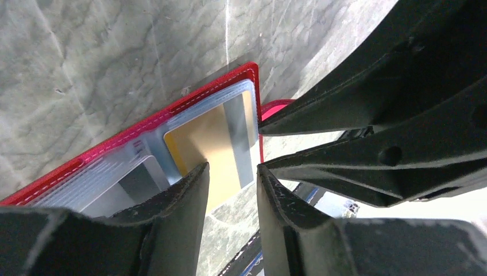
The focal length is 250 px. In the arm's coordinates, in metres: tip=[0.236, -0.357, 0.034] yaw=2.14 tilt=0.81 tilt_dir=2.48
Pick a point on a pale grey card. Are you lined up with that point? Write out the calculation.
Pale grey card: at (129, 183)
Going straight down, the gripper lands at: (219, 158)
Error right in the image ~ -0.055 m
Error up in the image ~ 0.022 m, ignoring height (the point only appears below the landing spot because of the viewpoint)
Image right, in the arm's axes = (cos(yaw), sin(yaw)) = (cos(2.14), sin(2.14)) = (-0.539, 0.842)
Image up, in the arm's axes = (-sin(yaw), cos(yaw)) = (-0.842, -0.539)
Move = error right * image right + error up * image up = -0.055 * (-0.539, 0.842) + 0.022 * (-0.842, -0.539) = (0.011, -0.058) m
Goal = tip + move = (0.236, -0.357) + (0.011, -0.058) = (0.247, -0.415) m
Length of the move = sqrt(0.011**2 + (-0.058)**2) = 0.059 m
Lined up (within 0.02 m)? 0.059 >= 0.02, so no
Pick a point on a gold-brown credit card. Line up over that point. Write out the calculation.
Gold-brown credit card: at (209, 141)
Going straight down, the gripper lands at: (219, 158)
Error right in the image ~ -0.005 m
Error up in the image ~ 0.016 m
Image right, in the arm's axes = (cos(yaw), sin(yaw)) = (cos(2.14), sin(2.14)) = (-0.539, 0.842)
Image up, in the arm's axes = (-sin(yaw), cos(yaw)) = (-0.842, -0.539)
Move = error right * image right + error up * image up = -0.005 * (-0.539, 0.842) + 0.016 * (-0.842, -0.539) = (-0.011, -0.013) m
Goal = tip + move = (0.236, -0.357) + (-0.011, -0.013) = (0.225, -0.370) m
Length of the move = sqrt((-0.011)**2 + (-0.013)**2) = 0.017 m
Lined up before moving (within 0.02 m)? 0.017 < 0.02, so yes
